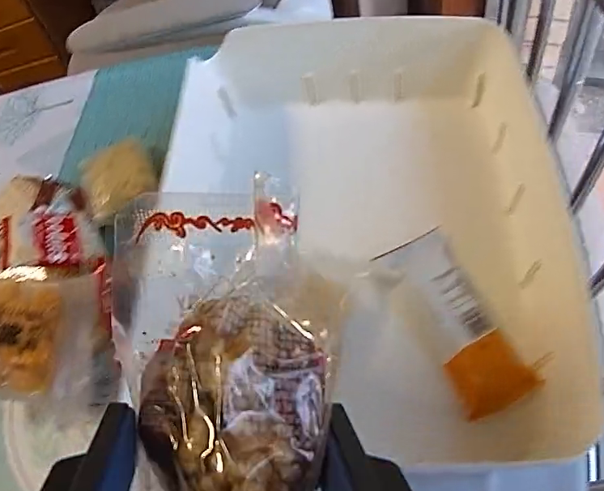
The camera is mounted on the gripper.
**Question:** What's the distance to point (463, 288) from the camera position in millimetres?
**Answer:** The camera is 312 millimetres from point (463, 288).

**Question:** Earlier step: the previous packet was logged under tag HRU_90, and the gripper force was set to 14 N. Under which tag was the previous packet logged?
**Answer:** HRU_90

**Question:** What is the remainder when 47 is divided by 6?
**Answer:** The remainder is 5.

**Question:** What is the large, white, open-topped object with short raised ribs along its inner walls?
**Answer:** A plastic bin

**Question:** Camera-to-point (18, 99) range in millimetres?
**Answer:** 521 millimetres, roughly.

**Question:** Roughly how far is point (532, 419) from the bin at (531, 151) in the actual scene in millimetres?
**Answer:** Best guess: 172 millimetres.

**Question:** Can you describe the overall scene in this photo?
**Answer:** A gripper holds a clear bag of brownish food by a large white bin, which has a packet with an orange end inside it. More packaged items sit to the left on a table with a teal and white covering. Wooden drawers and a pale cushioned seat are in the background, and metal bars run along the right side.

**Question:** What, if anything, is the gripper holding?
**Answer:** It is holding a clear plastic bag with brownish food inside and red decoration near the top.

